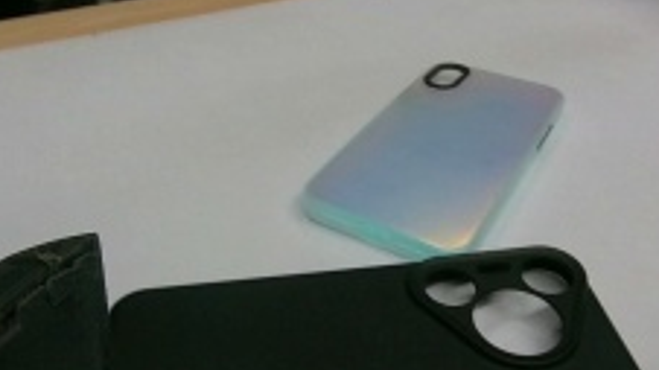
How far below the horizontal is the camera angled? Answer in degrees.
approx. 37°

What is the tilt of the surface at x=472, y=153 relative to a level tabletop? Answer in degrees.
approx. 4°

